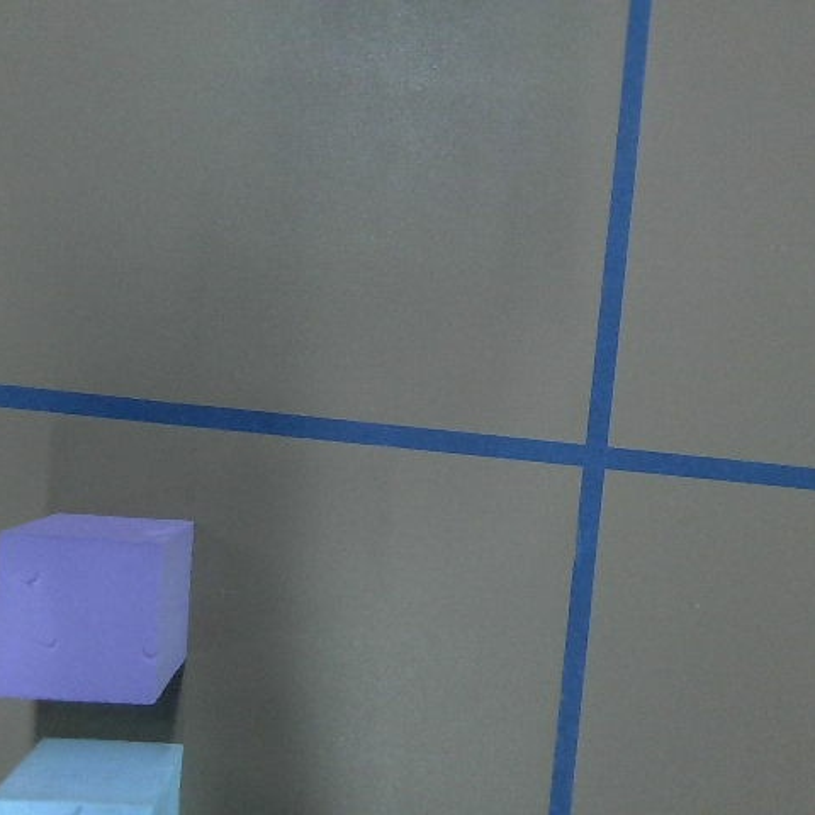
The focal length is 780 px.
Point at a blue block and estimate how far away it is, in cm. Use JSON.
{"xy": [70, 776], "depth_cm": 31.0}
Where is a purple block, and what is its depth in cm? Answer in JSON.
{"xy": [92, 586], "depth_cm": 28.6}
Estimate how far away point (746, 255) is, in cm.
35.7
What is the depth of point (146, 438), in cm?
34.5
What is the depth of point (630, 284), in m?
0.355
